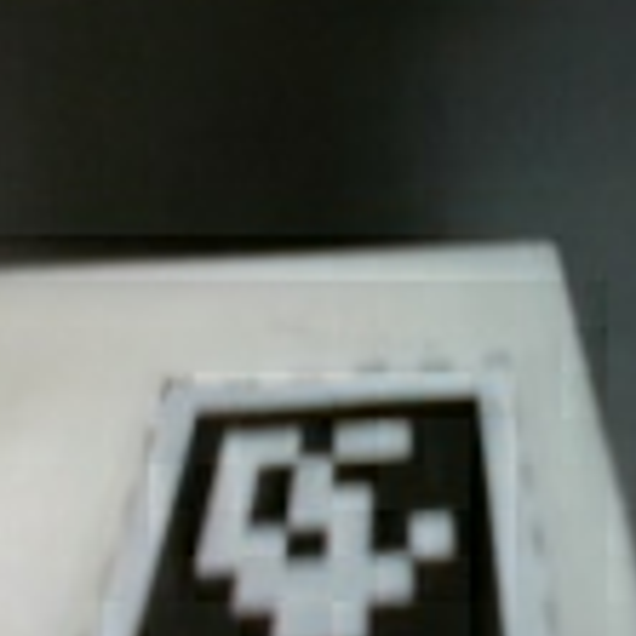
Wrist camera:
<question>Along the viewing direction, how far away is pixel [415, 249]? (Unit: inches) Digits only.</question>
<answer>5.0</answer>
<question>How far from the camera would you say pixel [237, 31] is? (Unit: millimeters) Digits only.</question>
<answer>121</answer>
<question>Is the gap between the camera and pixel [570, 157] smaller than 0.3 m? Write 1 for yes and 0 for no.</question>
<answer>1</answer>
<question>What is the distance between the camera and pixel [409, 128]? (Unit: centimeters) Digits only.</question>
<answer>12.2</answer>
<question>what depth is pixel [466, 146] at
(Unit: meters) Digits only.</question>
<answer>0.122</answer>
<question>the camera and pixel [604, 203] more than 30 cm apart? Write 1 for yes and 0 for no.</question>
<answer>0</answer>
